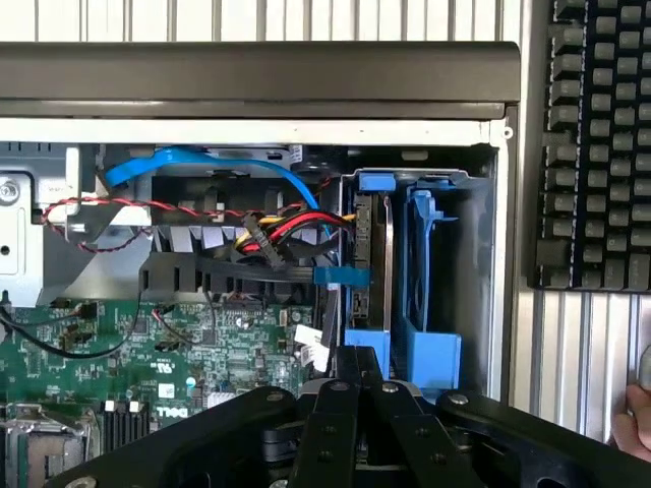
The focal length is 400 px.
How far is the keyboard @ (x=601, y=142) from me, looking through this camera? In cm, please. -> 30.5
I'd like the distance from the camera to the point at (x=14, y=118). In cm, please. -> 18.0
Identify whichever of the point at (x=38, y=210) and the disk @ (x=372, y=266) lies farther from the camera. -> point at (x=38, y=210)
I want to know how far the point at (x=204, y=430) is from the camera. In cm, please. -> 8.6
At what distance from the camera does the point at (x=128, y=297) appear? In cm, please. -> 34.7
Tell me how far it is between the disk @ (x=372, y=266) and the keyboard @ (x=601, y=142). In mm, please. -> 239
